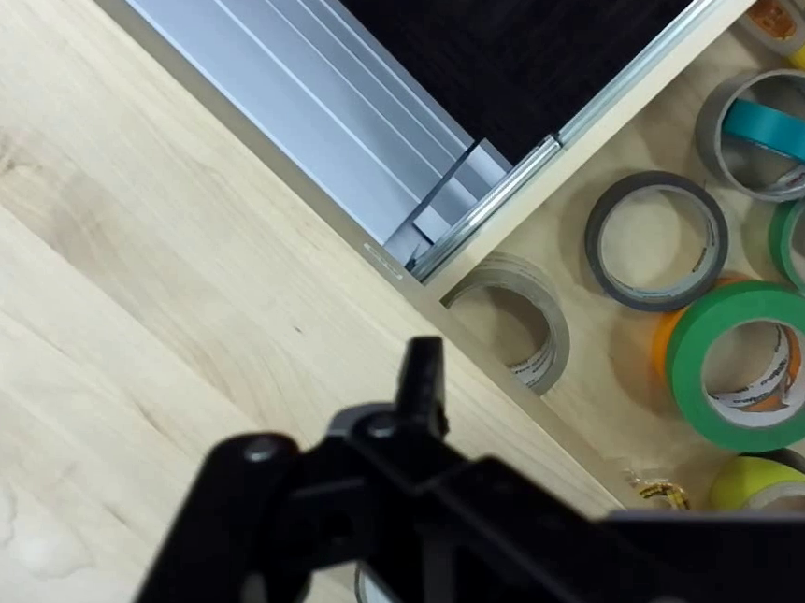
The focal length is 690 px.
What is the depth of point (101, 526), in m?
0.392
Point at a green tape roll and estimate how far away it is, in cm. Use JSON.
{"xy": [745, 302], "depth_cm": 44.9}
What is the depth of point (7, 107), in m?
0.322
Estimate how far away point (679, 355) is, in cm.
45.9
